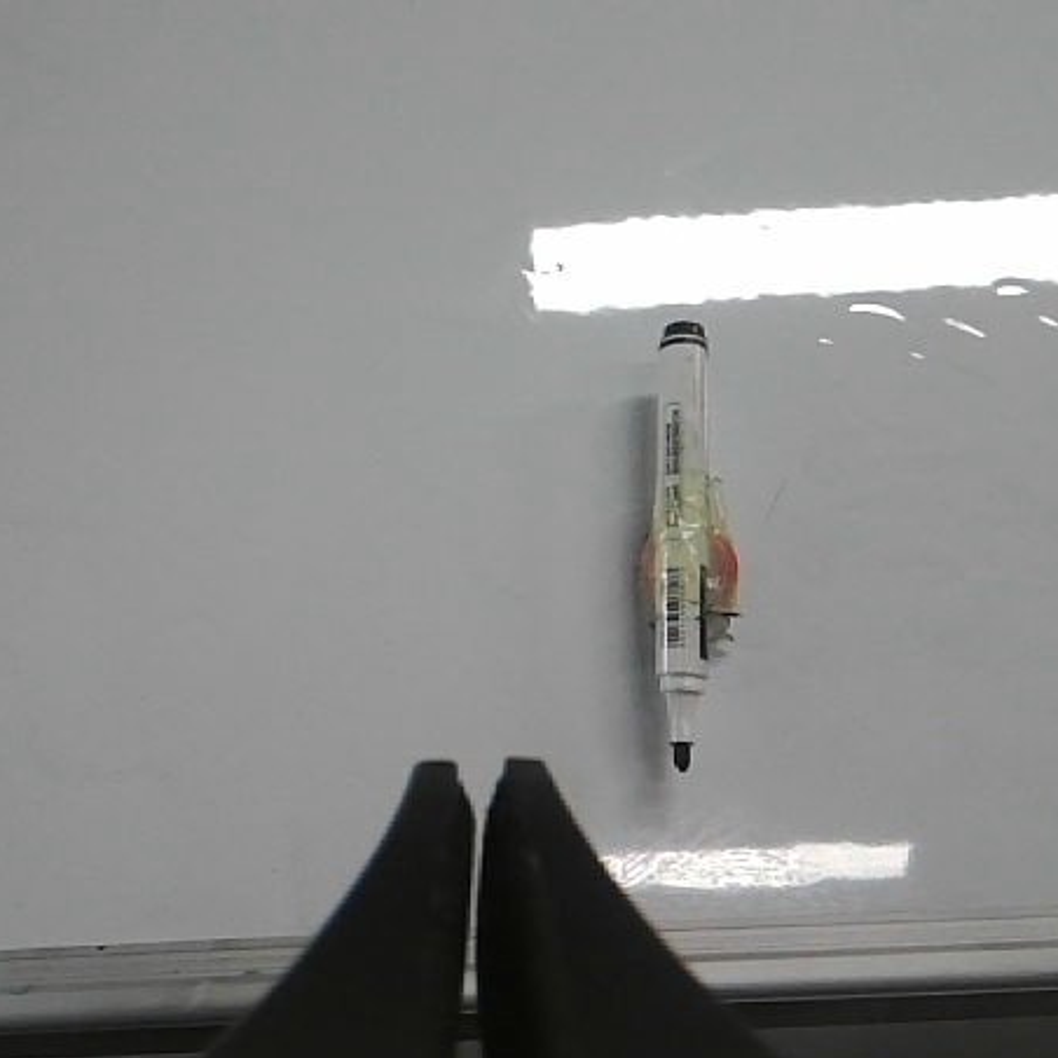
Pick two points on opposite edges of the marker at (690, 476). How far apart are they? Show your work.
Real size ≈ 13.5 cm
Endpoints: (690, 321), (690, 764)
Size in the image = 764 - 321 = 443 px
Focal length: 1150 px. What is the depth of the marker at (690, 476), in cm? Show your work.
Distance from the camera = focal length · real size / size in the image = 1150 · 13.5 / 443 = 35.0 cm
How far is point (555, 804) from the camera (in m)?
0.101
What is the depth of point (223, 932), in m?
0.316
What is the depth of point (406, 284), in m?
0.389
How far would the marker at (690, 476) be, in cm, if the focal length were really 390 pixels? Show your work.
Distance from the camera = focal length · real size / size in the image = 390 · 13.5 / 443 = 11.9 cm
